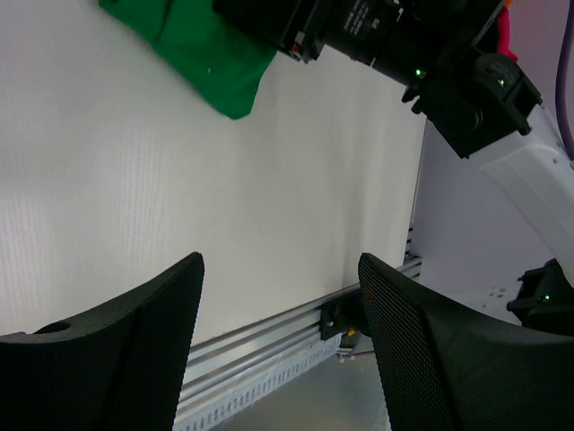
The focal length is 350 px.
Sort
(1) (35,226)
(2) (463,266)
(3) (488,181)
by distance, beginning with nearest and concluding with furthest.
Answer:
(1) (35,226) → (3) (488,181) → (2) (463,266)

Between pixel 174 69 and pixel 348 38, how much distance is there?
6.61 inches

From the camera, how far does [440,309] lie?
86mm

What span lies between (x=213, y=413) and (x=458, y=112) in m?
0.466

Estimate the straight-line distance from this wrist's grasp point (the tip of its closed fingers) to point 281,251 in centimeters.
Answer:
36.1

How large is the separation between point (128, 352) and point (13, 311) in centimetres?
28.7

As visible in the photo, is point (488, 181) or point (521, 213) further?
point (488, 181)

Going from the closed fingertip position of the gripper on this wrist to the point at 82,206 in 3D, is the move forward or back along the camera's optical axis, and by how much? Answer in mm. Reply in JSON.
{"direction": "forward", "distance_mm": 158}

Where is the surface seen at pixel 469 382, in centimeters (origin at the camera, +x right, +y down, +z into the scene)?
(3.2, 3.0, 6.2)

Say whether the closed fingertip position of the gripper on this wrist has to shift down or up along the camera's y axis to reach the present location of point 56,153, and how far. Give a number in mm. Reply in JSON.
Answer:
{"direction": "up", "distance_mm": 70}

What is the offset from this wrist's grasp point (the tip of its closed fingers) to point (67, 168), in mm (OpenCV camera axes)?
(-182, -59, 144)

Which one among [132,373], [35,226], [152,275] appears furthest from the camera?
[152,275]

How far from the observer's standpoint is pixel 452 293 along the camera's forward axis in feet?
2.852

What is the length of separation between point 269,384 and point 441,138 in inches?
26.72

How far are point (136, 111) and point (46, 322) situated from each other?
8.03 inches

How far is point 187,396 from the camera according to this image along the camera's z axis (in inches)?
17.14

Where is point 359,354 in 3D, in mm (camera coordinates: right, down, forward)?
(149, 285, 733)

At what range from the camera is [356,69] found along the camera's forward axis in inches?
21.70

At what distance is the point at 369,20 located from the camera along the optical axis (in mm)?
298

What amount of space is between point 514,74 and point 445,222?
621 millimetres

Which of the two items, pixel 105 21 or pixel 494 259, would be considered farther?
pixel 494 259

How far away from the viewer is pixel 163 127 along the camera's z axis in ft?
1.134

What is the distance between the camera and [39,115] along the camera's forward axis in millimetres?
272

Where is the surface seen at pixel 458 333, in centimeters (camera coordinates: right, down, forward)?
(3.3, 2.2, 6.7)

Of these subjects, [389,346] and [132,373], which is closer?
[132,373]

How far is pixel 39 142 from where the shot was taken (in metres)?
0.276

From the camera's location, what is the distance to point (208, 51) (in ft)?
1.100
